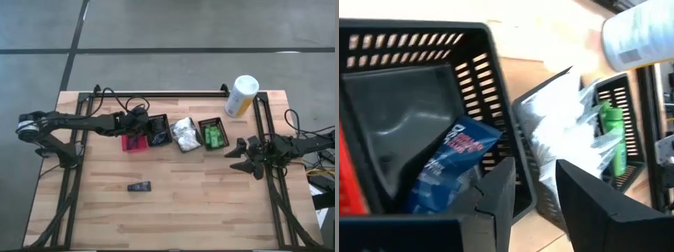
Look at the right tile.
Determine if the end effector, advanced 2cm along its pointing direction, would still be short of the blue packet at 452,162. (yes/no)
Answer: yes
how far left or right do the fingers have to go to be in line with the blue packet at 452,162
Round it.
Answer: Roughly 6cm to the left for the blue packet at 452,162.
